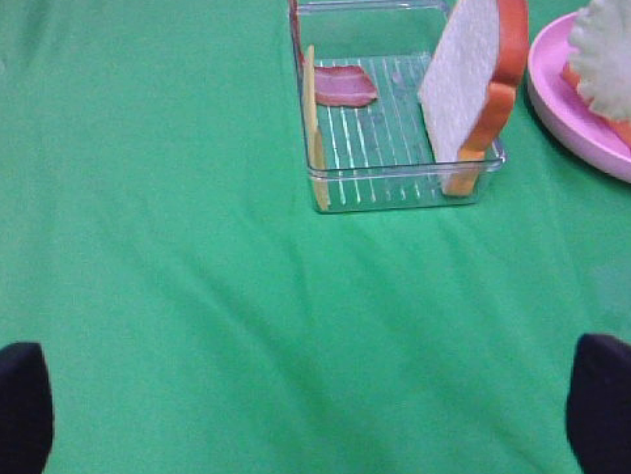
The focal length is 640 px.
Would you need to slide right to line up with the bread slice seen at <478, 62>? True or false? true
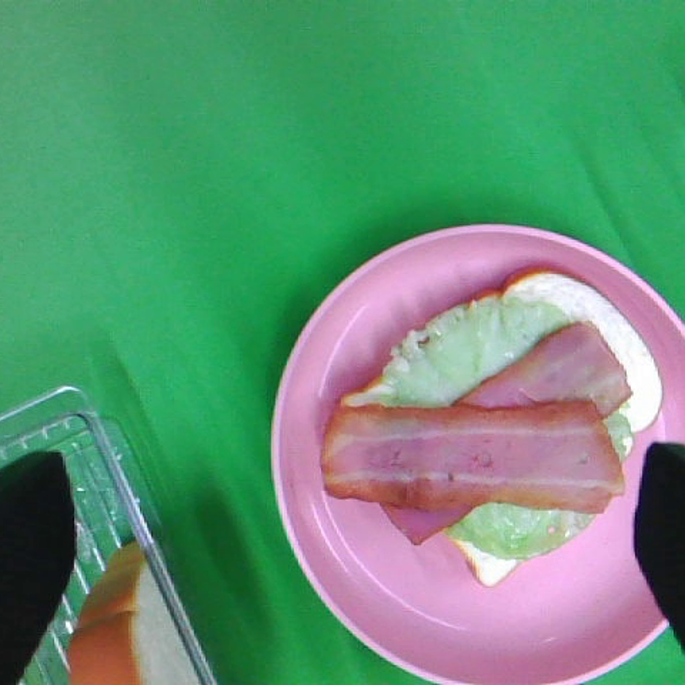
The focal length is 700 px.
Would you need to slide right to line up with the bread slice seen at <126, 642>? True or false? false
